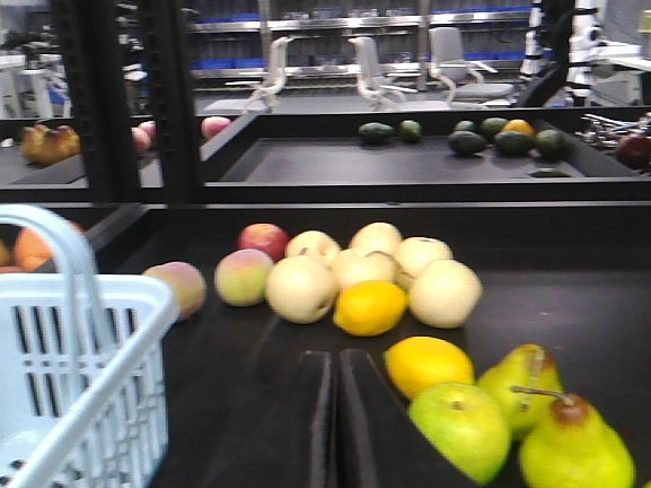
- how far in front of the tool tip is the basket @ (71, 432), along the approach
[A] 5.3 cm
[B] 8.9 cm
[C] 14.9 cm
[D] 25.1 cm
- [C]
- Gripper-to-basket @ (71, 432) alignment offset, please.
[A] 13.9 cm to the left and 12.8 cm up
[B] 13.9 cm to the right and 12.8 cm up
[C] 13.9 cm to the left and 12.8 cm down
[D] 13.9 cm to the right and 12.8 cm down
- [C]
